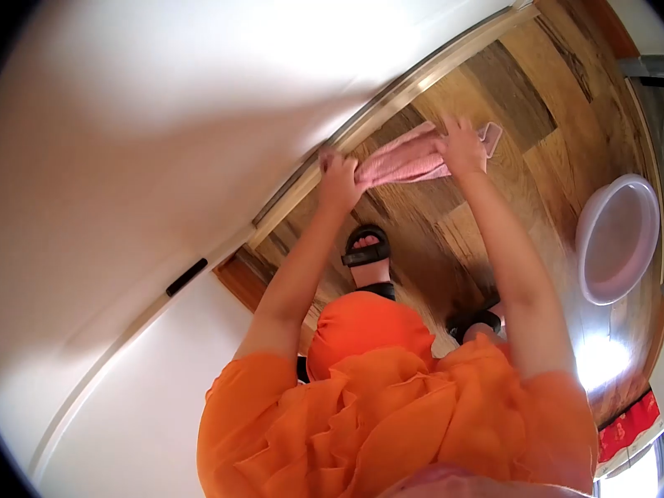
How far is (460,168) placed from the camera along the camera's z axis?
0.33m

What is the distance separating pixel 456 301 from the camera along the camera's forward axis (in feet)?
1.87

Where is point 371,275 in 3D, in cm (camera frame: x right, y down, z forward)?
(8.6, 5.9, 54.9)

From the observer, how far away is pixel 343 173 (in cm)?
42.2

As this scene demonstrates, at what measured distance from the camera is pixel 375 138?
0.46 meters

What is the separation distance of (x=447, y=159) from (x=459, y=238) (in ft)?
0.68

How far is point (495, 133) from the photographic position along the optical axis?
37.9 centimetres

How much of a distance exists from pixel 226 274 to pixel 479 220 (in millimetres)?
595

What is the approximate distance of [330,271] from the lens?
0.62m

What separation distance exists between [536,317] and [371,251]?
35.7 cm

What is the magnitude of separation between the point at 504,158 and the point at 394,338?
0.43 metres

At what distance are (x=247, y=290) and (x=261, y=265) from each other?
0.08m

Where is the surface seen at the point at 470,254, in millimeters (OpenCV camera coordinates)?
(308, 11, 507)

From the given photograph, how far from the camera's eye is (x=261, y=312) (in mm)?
332

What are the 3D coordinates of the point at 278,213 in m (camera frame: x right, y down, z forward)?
(-0.128, -0.086, 0.594)

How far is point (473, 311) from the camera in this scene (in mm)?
565

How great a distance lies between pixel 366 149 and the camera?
0.47 meters

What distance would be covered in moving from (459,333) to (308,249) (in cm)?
49.2
